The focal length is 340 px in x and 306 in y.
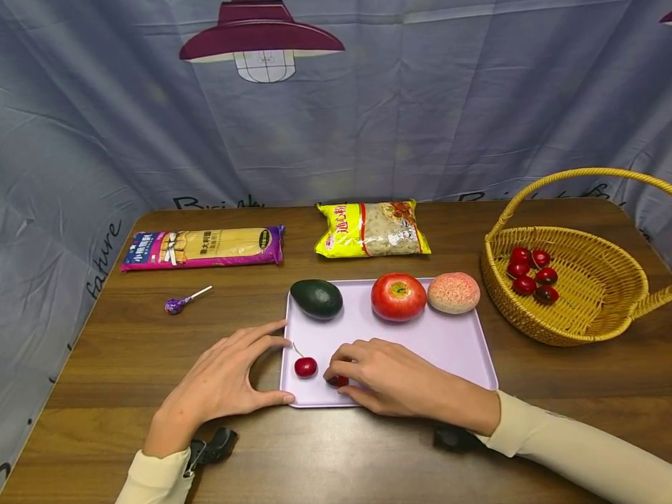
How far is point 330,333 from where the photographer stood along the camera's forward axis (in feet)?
1.730

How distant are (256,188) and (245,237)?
11.5 centimetres

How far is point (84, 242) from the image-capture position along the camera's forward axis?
604 mm

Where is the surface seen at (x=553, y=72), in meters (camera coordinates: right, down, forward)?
(0.313, -0.286, 0.478)

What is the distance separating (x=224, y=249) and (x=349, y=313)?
264 millimetres

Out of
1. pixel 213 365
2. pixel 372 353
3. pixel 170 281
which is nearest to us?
pixel 372 353

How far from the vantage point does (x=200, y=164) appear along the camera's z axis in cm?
61.8

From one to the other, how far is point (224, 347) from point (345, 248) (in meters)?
0.266

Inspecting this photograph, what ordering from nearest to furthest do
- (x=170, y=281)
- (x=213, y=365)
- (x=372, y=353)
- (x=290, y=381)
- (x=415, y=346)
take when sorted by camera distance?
(x=372, y=353)
(x=213, y=365)
(x=290, y=381)
(x=415, y=346)
(x=170, y=281)

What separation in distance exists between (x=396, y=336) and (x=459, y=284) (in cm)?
13.7

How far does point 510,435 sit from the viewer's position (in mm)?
346

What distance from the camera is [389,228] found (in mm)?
612

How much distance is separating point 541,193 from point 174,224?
0.758 metres

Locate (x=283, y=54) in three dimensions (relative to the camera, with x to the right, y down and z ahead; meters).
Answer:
(-0.069, -0.285, 0.441)

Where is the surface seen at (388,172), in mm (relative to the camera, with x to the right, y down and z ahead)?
(99, -166, 633)

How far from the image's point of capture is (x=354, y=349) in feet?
1.370

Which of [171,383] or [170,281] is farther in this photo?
[170,281]

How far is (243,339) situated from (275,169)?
13.26 inches

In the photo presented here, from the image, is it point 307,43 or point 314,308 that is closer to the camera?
point 307,43

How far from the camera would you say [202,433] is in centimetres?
43.2

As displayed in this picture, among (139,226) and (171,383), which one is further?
(139,226)

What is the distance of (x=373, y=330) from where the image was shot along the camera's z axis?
1.763 feet

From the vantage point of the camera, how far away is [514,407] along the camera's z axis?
1.191 feet
